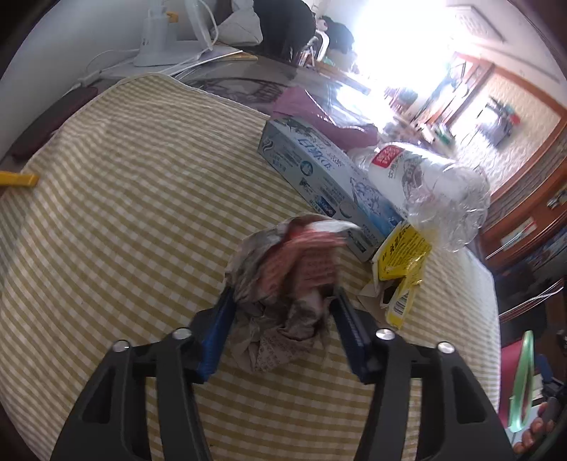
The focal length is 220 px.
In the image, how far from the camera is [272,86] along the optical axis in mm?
326

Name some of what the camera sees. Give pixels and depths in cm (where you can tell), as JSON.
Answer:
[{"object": "crumpled pinkish paper wrapper", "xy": [287, 280], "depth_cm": 9.8}, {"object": "checked cloth", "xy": [124, 213], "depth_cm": 12.9}, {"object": "pale blue box", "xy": [319, 177], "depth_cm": 17.2}, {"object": "purple cloth", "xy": [319, 114], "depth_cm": 22.7}, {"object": "crushed clear plastic bottle", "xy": [425, 177]}, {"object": "torn yellow packet", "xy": [400, 262], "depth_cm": 14.6}]

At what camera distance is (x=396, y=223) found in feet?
0.55

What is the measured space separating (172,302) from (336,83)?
25.00 inches

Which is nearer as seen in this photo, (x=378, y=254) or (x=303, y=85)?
(x=378, y=254)

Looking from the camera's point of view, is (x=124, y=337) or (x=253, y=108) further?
(x=253, y=108)

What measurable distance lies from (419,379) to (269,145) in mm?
256

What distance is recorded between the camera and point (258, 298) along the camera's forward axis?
0.10 m

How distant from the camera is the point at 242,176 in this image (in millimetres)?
183

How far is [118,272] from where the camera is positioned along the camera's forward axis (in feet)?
0.36

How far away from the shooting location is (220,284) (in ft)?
0.43

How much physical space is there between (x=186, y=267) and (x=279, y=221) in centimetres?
7.8

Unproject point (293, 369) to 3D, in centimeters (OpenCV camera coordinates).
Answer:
(0.6, 8.0, 11.8)

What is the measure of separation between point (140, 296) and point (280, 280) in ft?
0.28

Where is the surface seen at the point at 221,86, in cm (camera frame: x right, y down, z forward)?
(-9.5, -23.5, 27.0)

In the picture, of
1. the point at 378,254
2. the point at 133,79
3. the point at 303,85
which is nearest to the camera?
the point at 378,254

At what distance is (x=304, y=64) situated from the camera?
1215 millimetres

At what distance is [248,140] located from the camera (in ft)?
0.69
